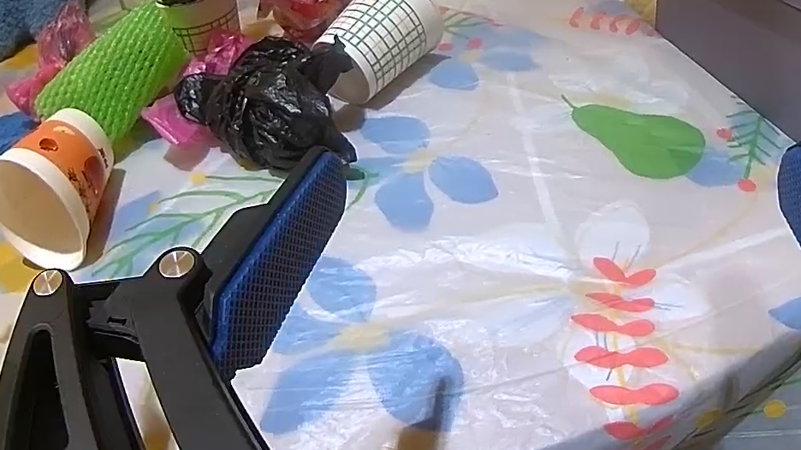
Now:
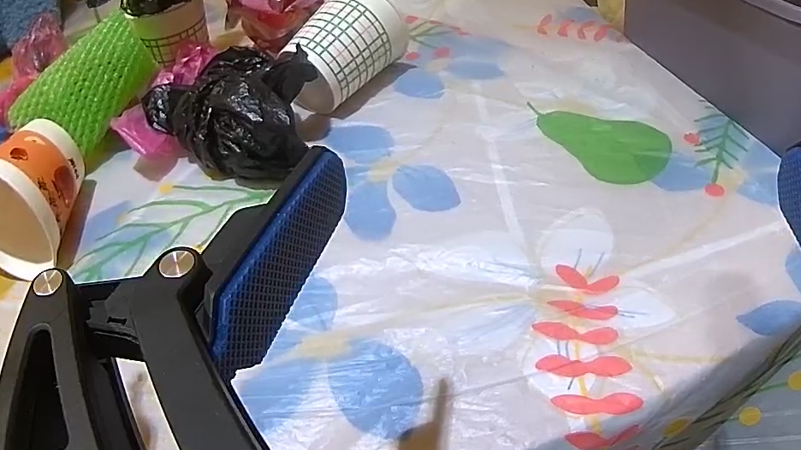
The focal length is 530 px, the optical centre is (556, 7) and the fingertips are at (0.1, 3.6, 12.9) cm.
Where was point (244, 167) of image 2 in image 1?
[280, 157]
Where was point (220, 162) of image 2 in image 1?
[254, 152]
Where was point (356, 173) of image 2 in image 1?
[391, 164]
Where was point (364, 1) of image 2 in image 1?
out of view
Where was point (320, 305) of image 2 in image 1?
[357, 297]
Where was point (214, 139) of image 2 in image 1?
[249, 130]
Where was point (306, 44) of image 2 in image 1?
[342, 34]
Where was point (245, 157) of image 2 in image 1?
[281, 148]
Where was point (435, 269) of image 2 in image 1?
[473, 261]
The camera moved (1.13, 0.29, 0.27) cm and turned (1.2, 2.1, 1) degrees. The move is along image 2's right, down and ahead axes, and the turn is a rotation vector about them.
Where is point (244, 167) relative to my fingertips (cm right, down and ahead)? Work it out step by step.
Same point in image 1: (280, 157)
Lens distortion: too large to triangulate
Depth ≈ 23.8 cm
Right of the camera ≈ -16.6 cm
Down from the camera ≈ 8.5 cm
Offset = (right, down, depth) - fingertips = (-16.6, 8.5, 23.8) - (0.1, 3.6, 12.9) = (-16.7, 4.9, 10.9) cm
Between the fingers? no
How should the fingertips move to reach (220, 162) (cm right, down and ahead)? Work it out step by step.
Same point in image 1: (254, 152)
Lens distortion: too large to triangulate
Depth ≈ 24.0 cm
Right of the camera ≈ -18.5 cm
Down from the camera ≈ 8.5 cm
Offset = (right, down, depth) - fingertips = (-18.5, 8.5, 24.0) - (0.1, 3.6, 12.9) = (-18.6, 4.9, 11.1) cm
Between the fingers? no
